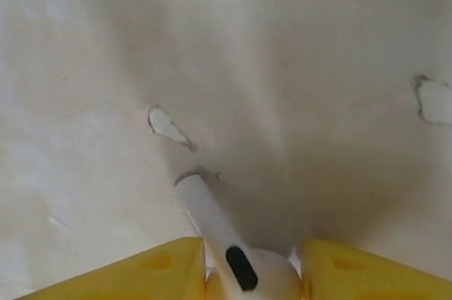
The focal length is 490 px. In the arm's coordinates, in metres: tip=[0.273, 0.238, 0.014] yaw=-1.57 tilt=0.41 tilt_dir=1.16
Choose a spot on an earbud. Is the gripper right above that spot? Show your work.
Earbud: pixel (256, 295)
Where the gripper would land: (254, 261)
Offset right in the image ≈ 0.003 m
Offset up in the image ≈ -0.002 m
Image right, in the arm's axes = (cos(yaw), sin(yaw)) = (cos(-1.57), sin(-1.57)) = (0.001, -1.000)
Image up, in the arm's axes = (-sin(yaw), cos(yaw)) = (1.000, 0.001)
Move = offset right × image right + offset up × image up = 0.003 × (0.001, -1.000) + (-0.002) × (1.000, 0.001) = (-0.002, -0.003) m
Target = tip + move = (0.273, 0.238) + (-0.002, -0.003) = (0.271, 0.235) m
Distance to move = √((-0.002)² + (-0.003)²) = 0.004 m
Lined up (within 0.02 m)? 0.004 < 0.02, so yes
